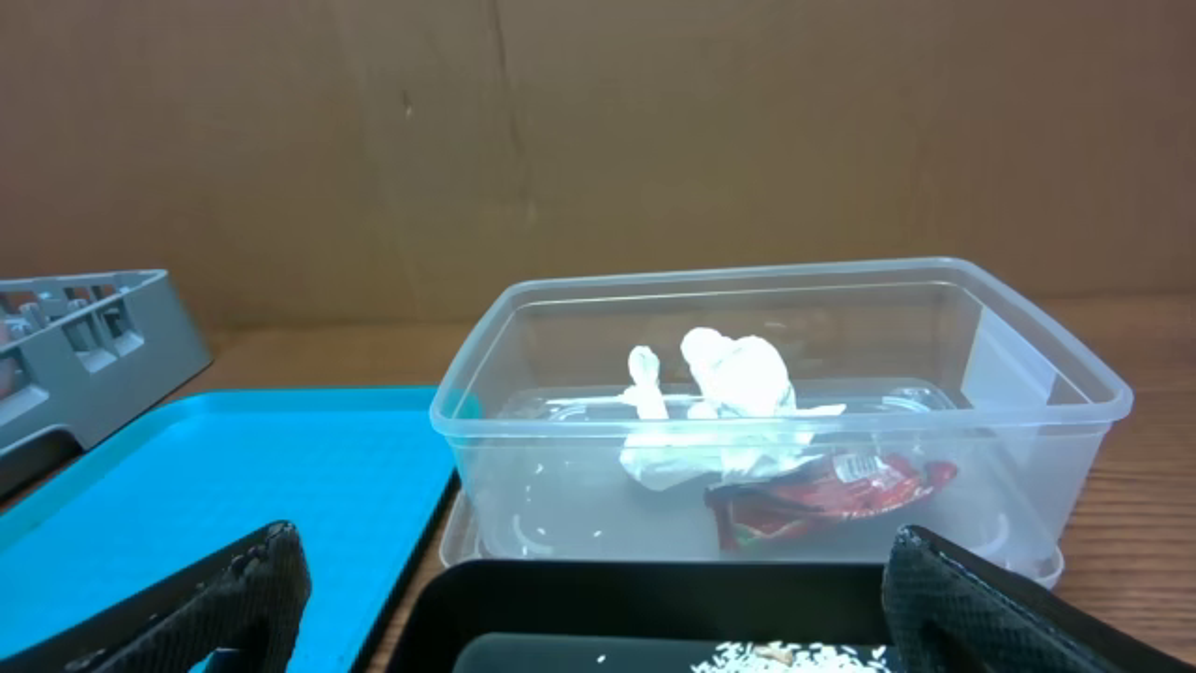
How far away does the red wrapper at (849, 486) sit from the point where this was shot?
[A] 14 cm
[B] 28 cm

[B] 28 cm

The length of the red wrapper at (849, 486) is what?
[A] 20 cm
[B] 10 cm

[B] 10 cm

